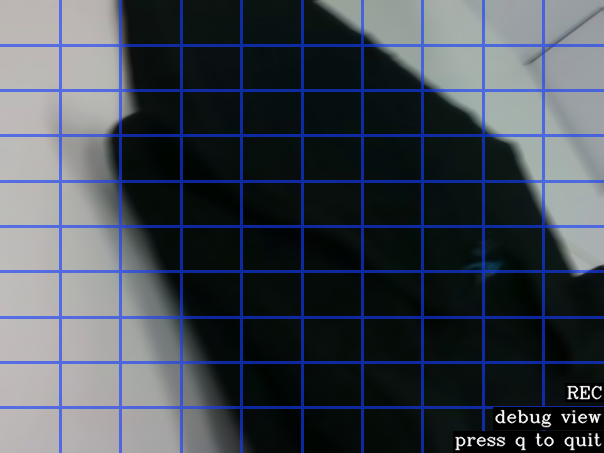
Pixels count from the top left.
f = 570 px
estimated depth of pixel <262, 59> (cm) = 35.9
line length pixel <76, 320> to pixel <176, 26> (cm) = 18.3
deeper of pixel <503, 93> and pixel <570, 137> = pixel <570, 137>
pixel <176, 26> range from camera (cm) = 30.1
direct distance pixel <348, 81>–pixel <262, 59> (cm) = 10.5
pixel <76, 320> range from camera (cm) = 17.5
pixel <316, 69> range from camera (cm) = 41.6
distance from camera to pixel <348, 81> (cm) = 44.4
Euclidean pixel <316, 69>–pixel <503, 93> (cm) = 51.2
